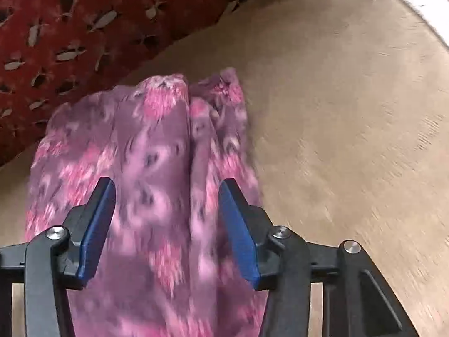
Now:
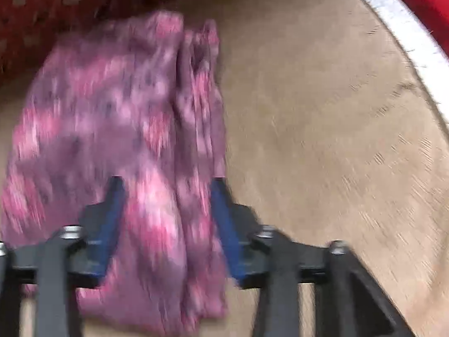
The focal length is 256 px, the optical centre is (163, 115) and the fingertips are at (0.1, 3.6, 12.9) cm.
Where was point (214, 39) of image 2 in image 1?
[237, 95]
